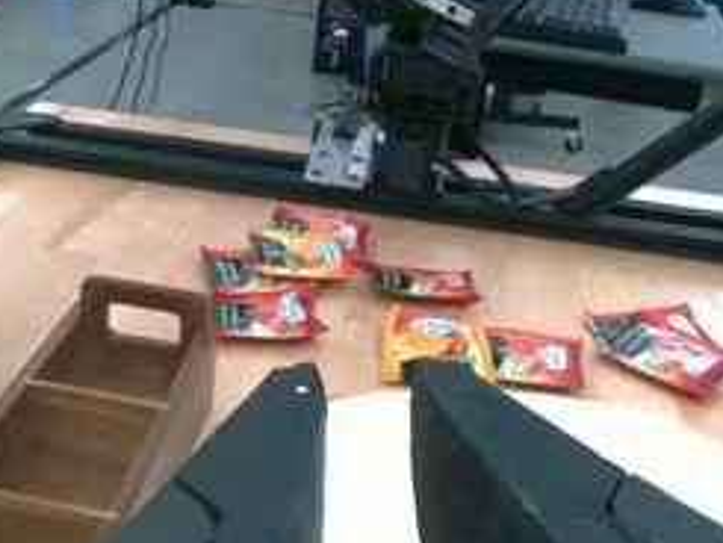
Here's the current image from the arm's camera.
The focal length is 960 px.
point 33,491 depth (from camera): 42 centimeters
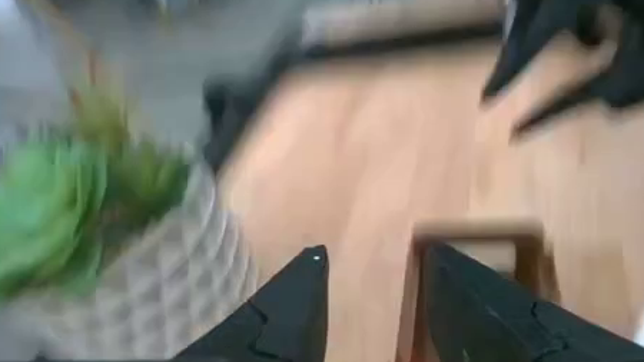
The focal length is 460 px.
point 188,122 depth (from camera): 245 centimeters
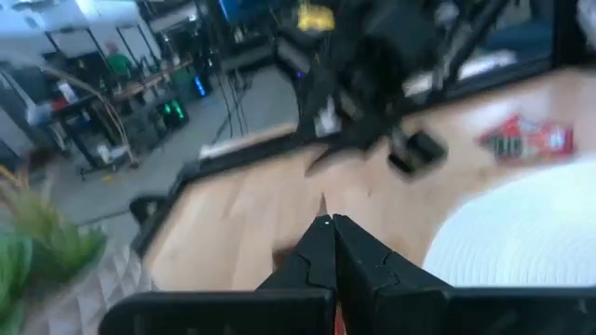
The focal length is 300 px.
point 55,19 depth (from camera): 379 centimeters
